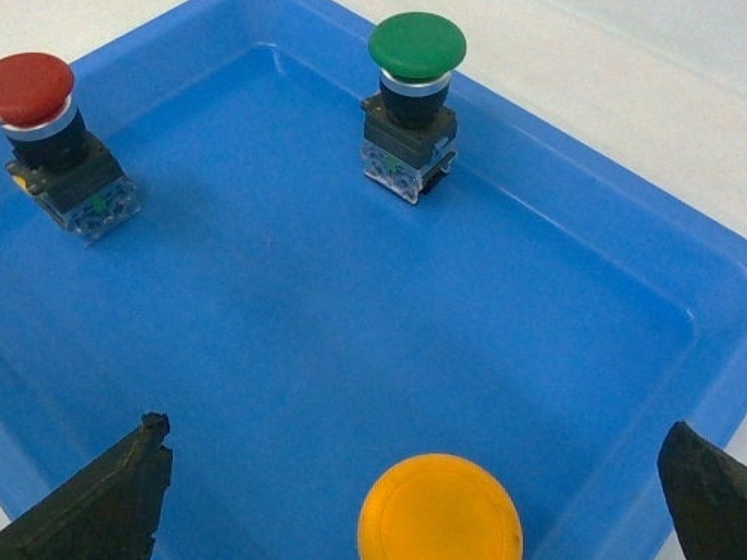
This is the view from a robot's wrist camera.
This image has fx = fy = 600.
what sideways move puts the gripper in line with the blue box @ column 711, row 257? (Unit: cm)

I'd say 12.9 cm to the right.

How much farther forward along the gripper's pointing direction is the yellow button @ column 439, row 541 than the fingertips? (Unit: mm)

15 mm from the fingertips.

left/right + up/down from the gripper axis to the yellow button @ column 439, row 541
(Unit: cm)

The gripper should go 0.9 cm to the right and 4.4 cm down.

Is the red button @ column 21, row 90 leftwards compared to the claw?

yes

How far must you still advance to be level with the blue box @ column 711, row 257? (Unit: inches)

About 5.5 in.

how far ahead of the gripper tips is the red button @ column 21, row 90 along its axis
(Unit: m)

0.150 m forward.

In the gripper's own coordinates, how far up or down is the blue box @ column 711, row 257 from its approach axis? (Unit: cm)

The up/down offset of the blue box @ column 711, row 257 from the tool axis, in the tool frame, is 3.0 cm down.

